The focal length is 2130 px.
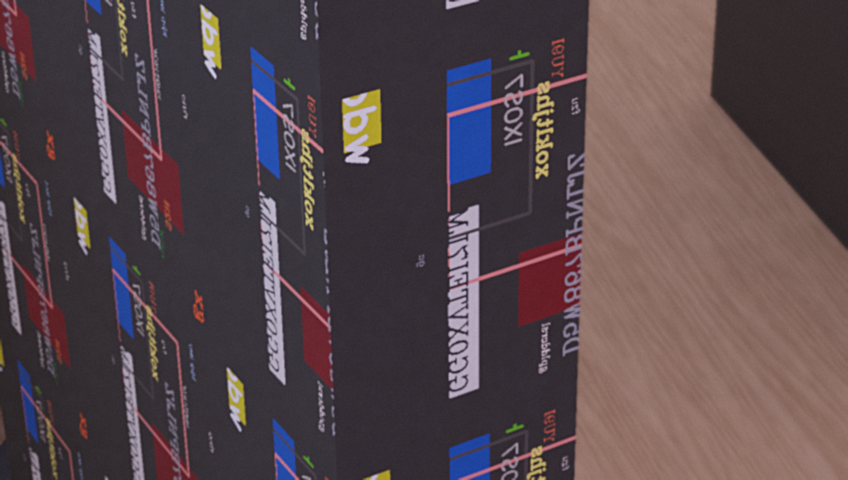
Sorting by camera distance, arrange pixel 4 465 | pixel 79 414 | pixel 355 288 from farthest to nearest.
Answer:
pixel 4 465, pixel 79 414, pixel 355 288

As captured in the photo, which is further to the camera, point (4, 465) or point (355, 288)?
point (4, 465)

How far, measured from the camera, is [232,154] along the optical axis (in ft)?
1.268

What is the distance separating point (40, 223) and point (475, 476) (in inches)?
6.02

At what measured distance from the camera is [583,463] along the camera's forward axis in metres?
2.201

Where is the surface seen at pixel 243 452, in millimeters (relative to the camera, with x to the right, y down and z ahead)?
(-36, 42, 426)

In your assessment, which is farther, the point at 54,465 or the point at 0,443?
the point at 0,443

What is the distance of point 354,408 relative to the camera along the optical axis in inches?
14.96

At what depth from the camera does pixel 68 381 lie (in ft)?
1.721

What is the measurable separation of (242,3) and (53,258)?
16.1 cm

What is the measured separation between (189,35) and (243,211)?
34 millimetres

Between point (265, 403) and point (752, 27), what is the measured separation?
7.778 ft

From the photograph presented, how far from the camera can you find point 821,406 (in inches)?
89.83

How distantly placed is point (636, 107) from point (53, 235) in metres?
2.407

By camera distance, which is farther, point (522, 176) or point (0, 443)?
point (0, 443)

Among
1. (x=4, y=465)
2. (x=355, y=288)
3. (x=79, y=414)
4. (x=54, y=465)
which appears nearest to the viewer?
(x=355, y=288)

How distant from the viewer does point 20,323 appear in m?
0.549

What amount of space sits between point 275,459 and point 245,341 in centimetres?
2.4

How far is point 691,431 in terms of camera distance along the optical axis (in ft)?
7.370

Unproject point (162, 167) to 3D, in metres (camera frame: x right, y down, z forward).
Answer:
(-0.052, -0.014, 0.421)

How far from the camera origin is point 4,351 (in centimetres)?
57.2

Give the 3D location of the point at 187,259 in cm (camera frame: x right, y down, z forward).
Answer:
(-4.7, 0.4, 42.3)

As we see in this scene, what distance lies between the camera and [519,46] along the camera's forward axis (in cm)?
36.2
